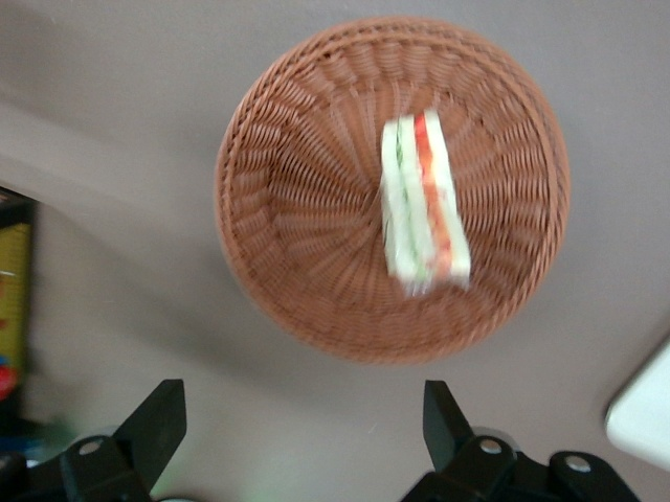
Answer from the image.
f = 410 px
In terms of distance from the camera, does the sandwich at (x=425, y=199) exceed the tray at (x=644, y=417)? Reply YES or NO.
NO
Give me the direct distance from the sandwich at (x=425, y=199) to the basket at (x=293, y=208). [centimeters]
about 14.7 cm
Work out how far the surface at (x=27, y=433) is from the camera's viewpoint. [centimeters]
about 55.1 cm
Say the depth of the basket at (x=293, y=208). [centimeters]
about 39.5 cm
what is the distance from camera to the surface at (x=236, y=339) minus the distance to the surface at (x=310, y=320)
[centimeters]
about 7.6 cm
Let me know the depth of the surface at (x=229, y=483). [centimeters]
about 55.6 cm
I'd like the distance from the camera to the surface at (x=430, y=485). [centimeters]
about 8.3 cm
